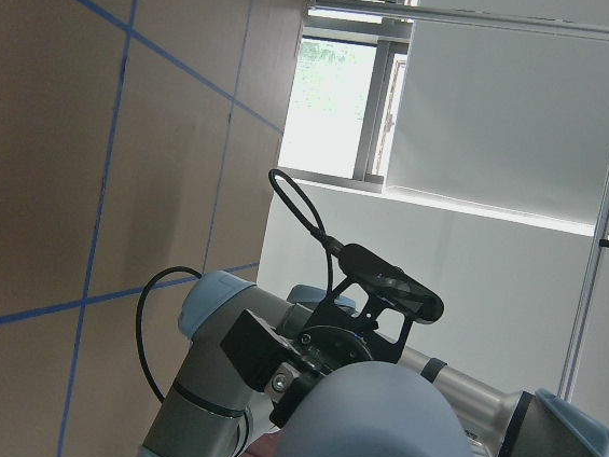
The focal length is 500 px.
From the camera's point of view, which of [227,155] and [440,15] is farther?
[440,15]

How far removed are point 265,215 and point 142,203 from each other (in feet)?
2.106

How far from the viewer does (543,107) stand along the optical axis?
2.332 m

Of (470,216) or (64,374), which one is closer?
(64,374)

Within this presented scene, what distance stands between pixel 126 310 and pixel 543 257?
2008mm

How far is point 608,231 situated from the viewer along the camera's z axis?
1.212 metres

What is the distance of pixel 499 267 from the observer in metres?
2.337

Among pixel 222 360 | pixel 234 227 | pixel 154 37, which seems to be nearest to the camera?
pixel 222 360

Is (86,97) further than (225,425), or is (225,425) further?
(86,97)

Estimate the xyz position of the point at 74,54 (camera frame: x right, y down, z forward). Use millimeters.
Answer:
(-284, -216, 634)

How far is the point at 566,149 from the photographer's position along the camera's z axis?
2.306m

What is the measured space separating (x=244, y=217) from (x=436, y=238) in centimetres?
136.9

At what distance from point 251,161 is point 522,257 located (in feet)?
5.166

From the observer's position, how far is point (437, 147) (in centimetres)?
246.6

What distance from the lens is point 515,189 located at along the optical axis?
2361 millimetres

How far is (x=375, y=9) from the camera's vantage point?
140.9cm

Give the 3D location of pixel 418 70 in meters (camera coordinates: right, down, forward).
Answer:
(0.568, -0.785, 2.491)

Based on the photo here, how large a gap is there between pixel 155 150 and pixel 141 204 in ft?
0.308

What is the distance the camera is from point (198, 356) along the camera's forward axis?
1.475 feet

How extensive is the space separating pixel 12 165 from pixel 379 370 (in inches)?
20.81

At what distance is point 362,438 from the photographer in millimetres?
161

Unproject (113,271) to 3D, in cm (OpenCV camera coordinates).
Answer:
(-30.2, 6.8, 80.2)

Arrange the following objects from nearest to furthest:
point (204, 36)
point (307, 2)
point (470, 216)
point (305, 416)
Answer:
point (305, 416), point (204, 36), point (307, 2), point (470, 216)
